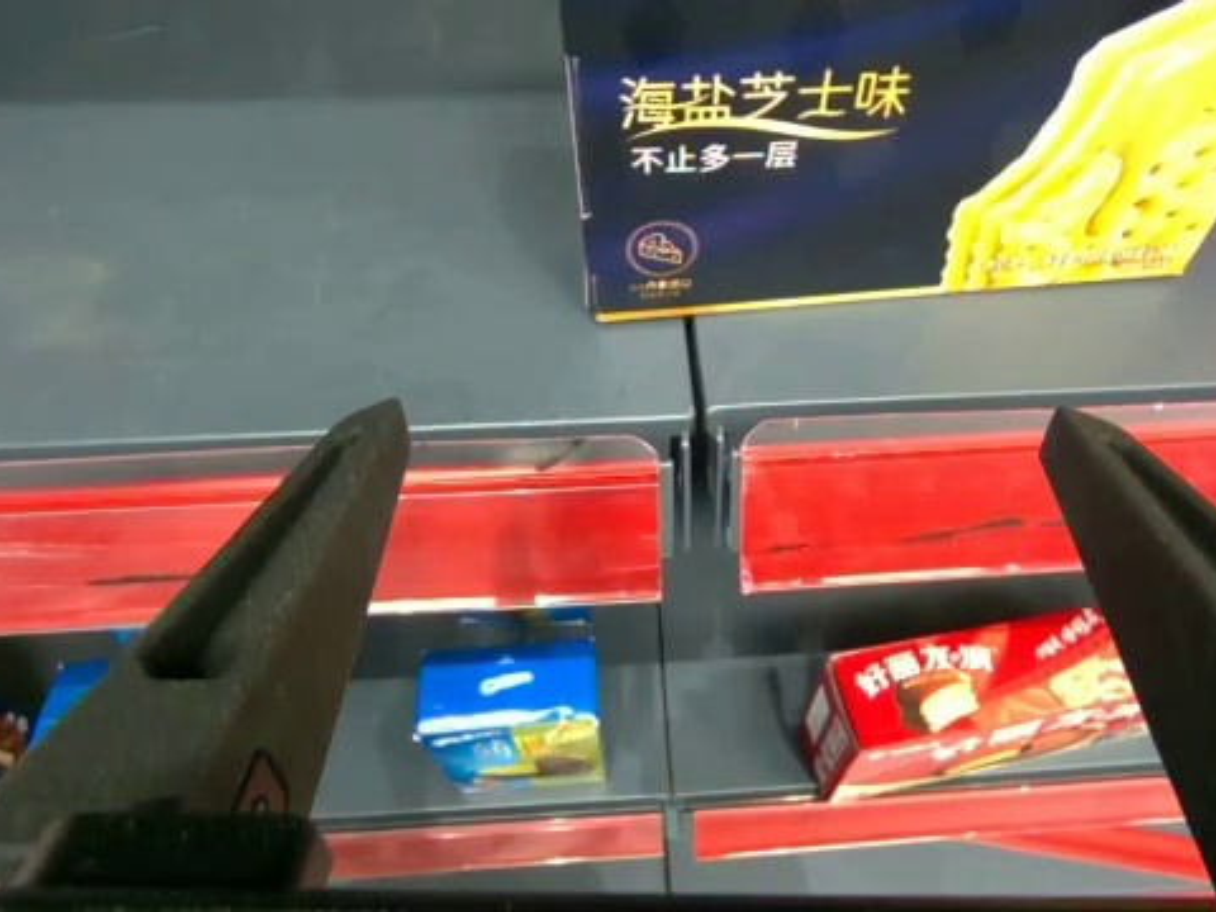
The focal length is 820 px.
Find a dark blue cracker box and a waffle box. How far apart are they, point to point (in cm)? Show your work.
Dark blue cracker box: at (510, 733), depth ~ 43.7 cm
Waffle box: at (860, 150), depth ~ 17.6 cm
Gap across the image ~ 24.8 cm
Depth gap = 43.7 - 17.6 = 26.1 cm
Total distance = sqrt(gap across the image**2 + depth gap**2) = sqrt(24.8**2 + 26.1**2) = 36.0 cm
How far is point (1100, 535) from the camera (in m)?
0.109
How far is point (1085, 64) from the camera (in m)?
0.165
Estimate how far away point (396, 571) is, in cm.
19.9
